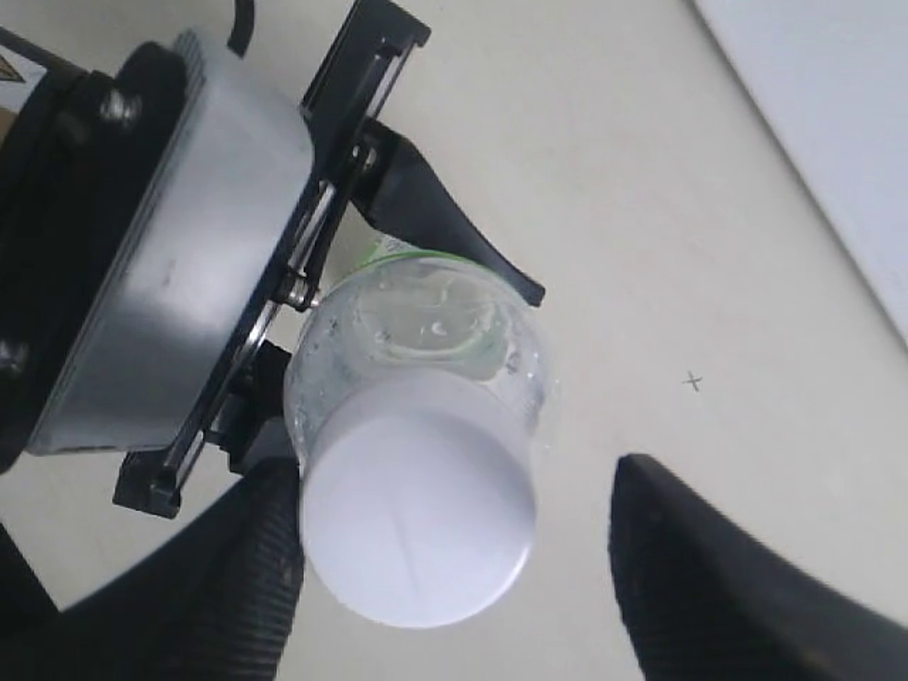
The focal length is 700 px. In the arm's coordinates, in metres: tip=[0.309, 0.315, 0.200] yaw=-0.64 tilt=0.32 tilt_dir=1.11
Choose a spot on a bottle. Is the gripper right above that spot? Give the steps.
Bottle: at (420, 386)
Spot straight below the gripper: (461, 509)
Error right in the image ≈ -0.007 m
Error up in the image ≈ 0.021 m
Image right, in the arm's axes = (cos(yaw), sin(yaw)) = (cos(-0.64), sin(-0.64)) = (0.802, -0.597)
Image up, in the arm's axes = (-sin(yaw), cos(yaw)) = (0.597, 0.802)
Move = error right × image right + error up × image up = -0.007 × (0.802, -0.597) + 0.021 × (0.597, 0.802) = (0.007, 0.021) m
New position = tip + move = (0.309, 0.315) + (0.007, 0.021) = (0.316, 0.336) m
Distance to move = √(0.007² + 0.021²) = 0.022 m
Lined up (within 0.02 m)? 0.022 ≥ 0.02, so no
